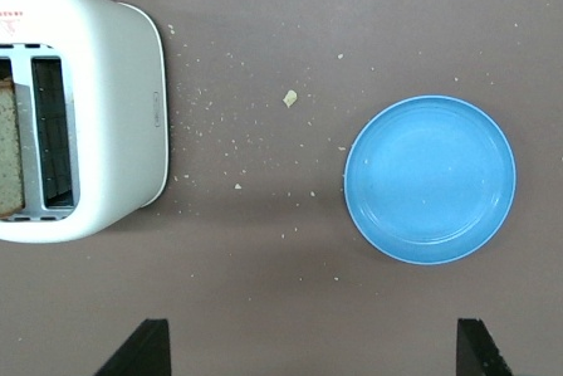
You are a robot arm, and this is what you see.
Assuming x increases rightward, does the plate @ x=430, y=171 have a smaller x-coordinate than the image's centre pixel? no
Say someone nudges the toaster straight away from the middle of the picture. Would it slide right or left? left
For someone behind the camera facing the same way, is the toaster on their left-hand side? yes
